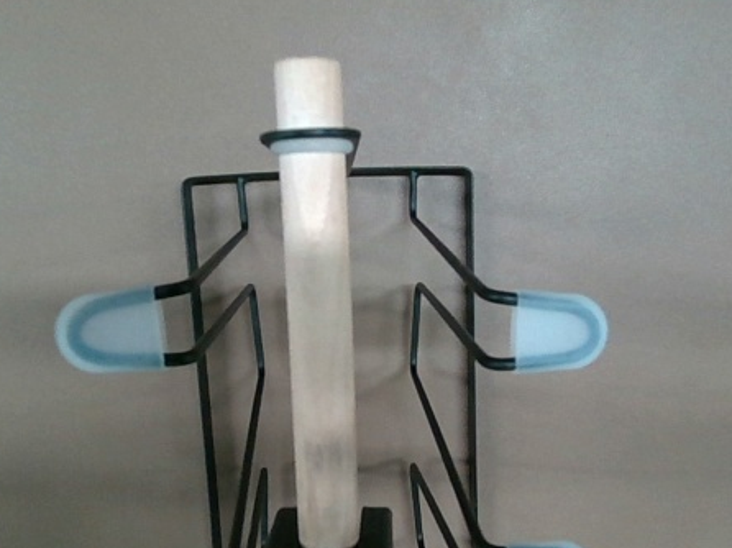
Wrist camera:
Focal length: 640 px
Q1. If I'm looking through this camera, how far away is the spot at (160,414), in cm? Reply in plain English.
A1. The distance between the lens and the spot at (160,414) is 31.0 centimeters.

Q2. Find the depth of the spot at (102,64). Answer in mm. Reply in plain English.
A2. Measured from the camera, the spot at (102,64) is 291 millimeters away.

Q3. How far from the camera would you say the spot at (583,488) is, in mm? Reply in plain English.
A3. The estimated depth of the spot at (583,488) from the camera is 319 millimeters.

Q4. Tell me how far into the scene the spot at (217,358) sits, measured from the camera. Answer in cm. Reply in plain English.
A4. From the lens, the spot at (217,358) is about 30.7 centimeters away.

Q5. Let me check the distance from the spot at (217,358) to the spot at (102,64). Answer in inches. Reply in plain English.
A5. In the real scene, the spot at (217,358) and the spot at (102,64) are separated by 5.7 inches, point to point.

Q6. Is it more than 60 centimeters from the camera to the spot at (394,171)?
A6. no

